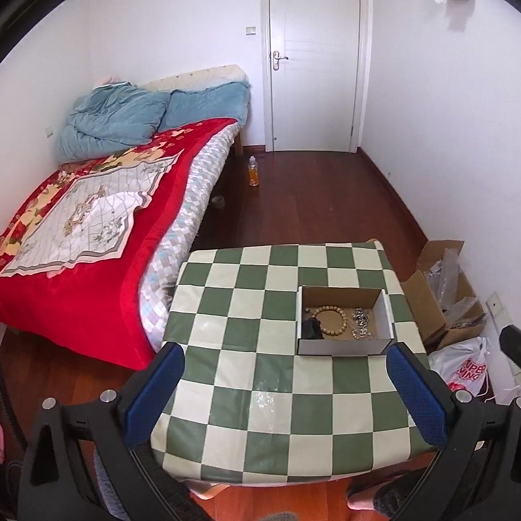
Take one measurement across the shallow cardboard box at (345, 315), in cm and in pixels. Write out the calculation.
True size ≈ 13.7 cm
Edges: (345, 287), (345, 356)
Size in pixels = 356 - 287 = 69 px
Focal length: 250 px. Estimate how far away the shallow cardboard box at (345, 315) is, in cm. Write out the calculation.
Distance = focal length × true size / size in pixels = 250 × 13.7 / 69 = 49.6 cm
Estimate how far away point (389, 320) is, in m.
0.426
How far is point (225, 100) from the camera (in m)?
1.555
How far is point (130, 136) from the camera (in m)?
1.299
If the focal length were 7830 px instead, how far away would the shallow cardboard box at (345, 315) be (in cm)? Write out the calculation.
Distance = focal length × true size / size in pixels = 7830 × 13.7 / 69 = 1554.7 cm
